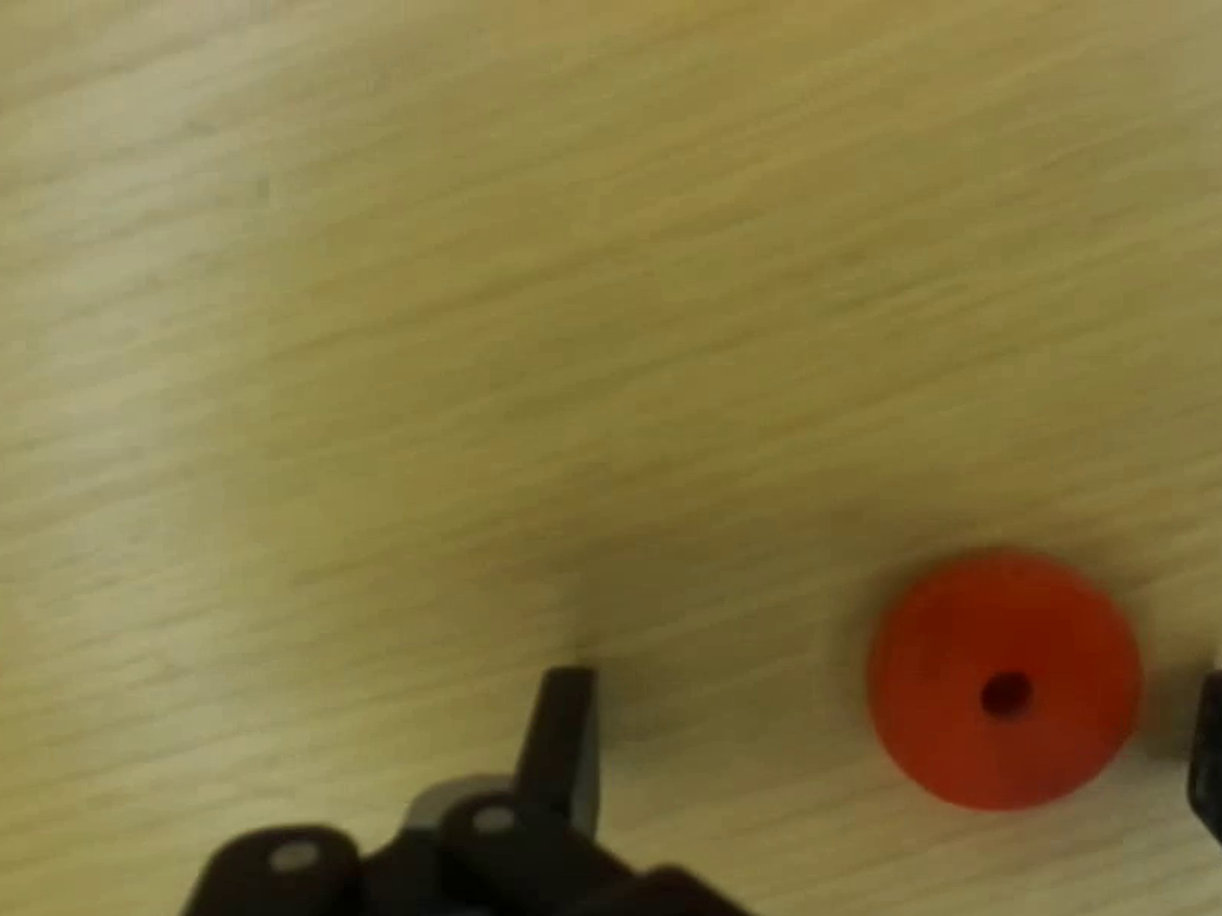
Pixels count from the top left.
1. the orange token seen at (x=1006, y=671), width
roughly 36 mm
